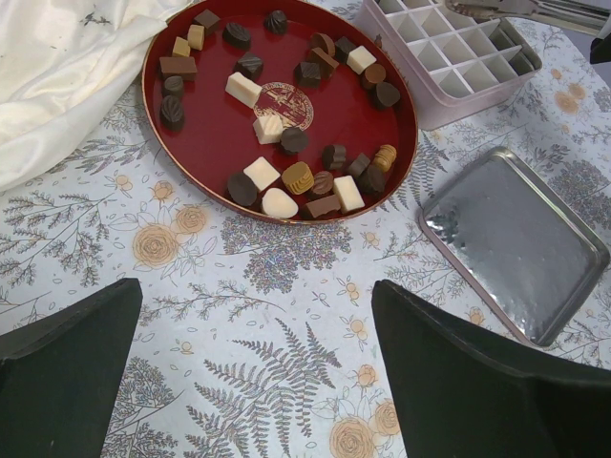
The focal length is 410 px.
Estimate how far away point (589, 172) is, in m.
0.539
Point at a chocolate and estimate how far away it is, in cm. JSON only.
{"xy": [236, 35], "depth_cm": 46.2}
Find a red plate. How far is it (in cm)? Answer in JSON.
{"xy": [214, 147], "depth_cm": 41.3}
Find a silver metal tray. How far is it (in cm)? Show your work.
Pixel: (509, 234)
Endpoints: (457, 176), (577, 309)
Apparent size = √((577 - 457)² + (309 - 176)²) = 179 px
Real size ≈ 19.0 cm
Depth = focal length × real size / apparent size = 410 × 19.0 / 179 = 43.5 cm
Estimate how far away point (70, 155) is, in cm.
37.8
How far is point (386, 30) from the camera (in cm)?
47.8
